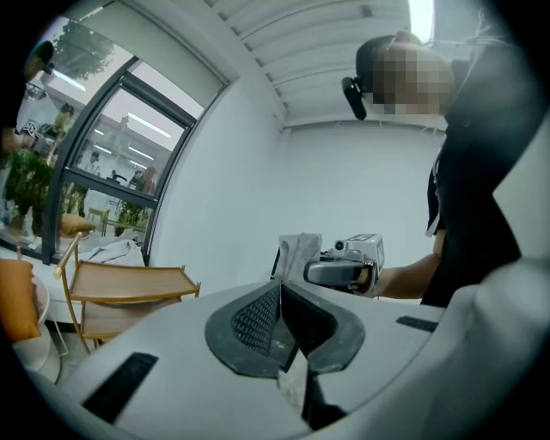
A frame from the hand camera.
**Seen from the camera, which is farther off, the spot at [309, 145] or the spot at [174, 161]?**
The spot at [309, 145].

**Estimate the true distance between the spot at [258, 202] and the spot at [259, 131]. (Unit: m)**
0.88 m.

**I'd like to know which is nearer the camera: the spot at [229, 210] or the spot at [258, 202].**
The spot at [229, 210].

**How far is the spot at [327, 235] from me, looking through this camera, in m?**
1.22 m.

